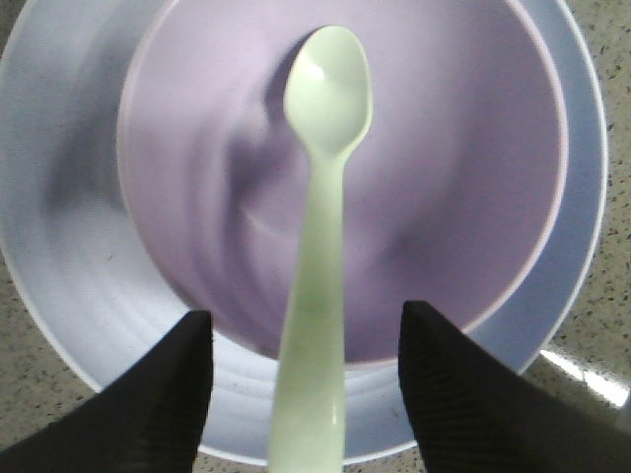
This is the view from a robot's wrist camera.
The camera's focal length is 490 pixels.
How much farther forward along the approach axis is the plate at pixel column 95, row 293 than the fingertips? 5.4 centimeters
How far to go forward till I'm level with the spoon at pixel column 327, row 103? 6.7 centimeters
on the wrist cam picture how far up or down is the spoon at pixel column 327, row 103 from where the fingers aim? 4.7 centimeters up
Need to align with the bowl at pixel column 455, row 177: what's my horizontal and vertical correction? 5.5 centimeters to the right, 2.0 centimeters up
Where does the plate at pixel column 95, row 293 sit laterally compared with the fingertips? 7.5 centimeters to the left
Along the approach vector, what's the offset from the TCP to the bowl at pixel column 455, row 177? 6.8 centimeters
